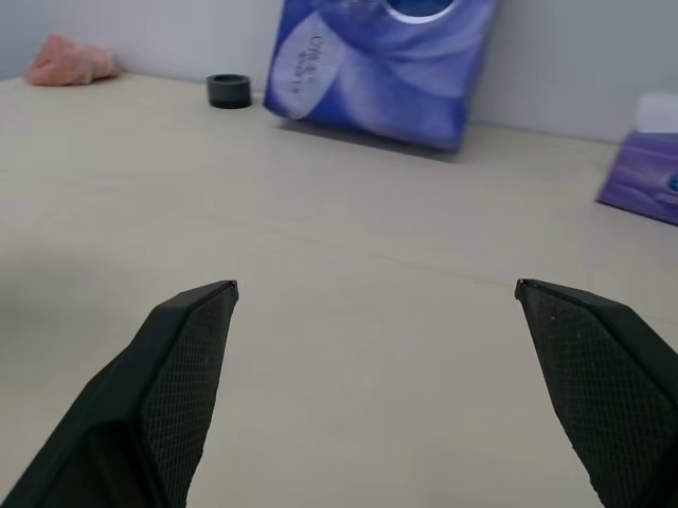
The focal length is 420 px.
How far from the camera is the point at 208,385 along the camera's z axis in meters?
0.083

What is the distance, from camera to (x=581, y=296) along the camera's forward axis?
84 millimetres

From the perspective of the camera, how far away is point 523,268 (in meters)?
0.285

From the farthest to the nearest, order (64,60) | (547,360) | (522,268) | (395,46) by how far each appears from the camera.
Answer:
(64,60)
(395,46)
(522,268)
(547,360)

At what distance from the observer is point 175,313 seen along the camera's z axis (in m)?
0.075

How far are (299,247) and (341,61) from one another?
0.290 metres

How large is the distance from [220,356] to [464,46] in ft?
1.464

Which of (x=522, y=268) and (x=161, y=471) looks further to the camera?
(x=522, y=268)

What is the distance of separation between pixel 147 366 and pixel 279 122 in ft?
1.723

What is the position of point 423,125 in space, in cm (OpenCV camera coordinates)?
(9.6, -14.0, 44.9)

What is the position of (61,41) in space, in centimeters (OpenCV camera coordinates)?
(-42.2, -33.2, 63.7)

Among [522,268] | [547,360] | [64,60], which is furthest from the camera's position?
[64,60]

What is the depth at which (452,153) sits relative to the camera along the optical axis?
483 mm

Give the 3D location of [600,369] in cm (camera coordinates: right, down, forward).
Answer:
(4.6, 2.0, 7.2)

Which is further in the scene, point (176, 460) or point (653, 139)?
point (653, 139)

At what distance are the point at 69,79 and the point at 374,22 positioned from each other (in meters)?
0.496

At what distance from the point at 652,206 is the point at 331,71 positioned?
0.352 meters

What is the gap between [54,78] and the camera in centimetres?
63.6

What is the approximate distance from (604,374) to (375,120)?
429 mm

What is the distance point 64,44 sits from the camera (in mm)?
636

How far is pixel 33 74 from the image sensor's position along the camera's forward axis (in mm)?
633

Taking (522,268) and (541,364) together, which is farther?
(522,268)

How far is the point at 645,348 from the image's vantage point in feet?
0.218
